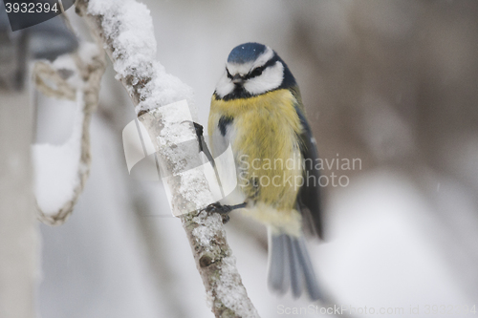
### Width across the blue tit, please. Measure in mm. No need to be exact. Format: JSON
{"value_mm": 44}

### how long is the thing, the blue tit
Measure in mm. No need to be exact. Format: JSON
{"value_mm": 110}

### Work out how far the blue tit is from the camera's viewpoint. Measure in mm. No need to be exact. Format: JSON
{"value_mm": 194}

